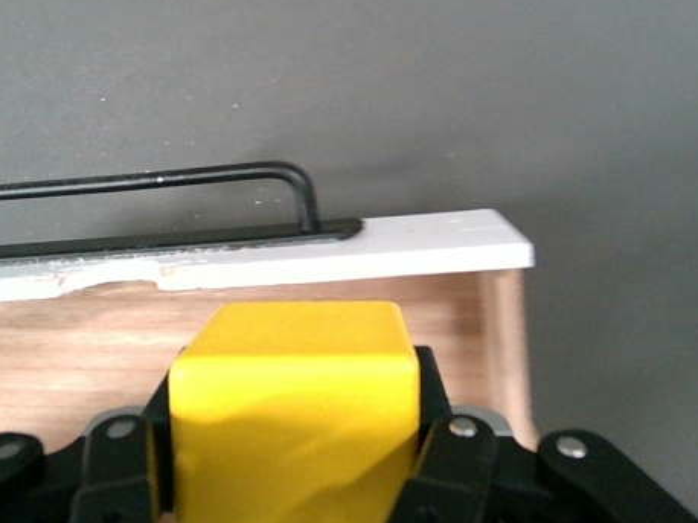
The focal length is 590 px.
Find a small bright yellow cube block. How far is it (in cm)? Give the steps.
Position in the image: (296, 394)
Edges: (171, 420), (418, 420)
Size in pixels = 418 - 171 = 247 px
Real size ~ 4.8 cm
Depth = focal length * real size / size in pixels = 590 * 4.8 / 247 = 11.5 cm
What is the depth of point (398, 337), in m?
0.127
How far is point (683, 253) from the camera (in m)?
0.398
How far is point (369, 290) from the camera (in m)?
0.289
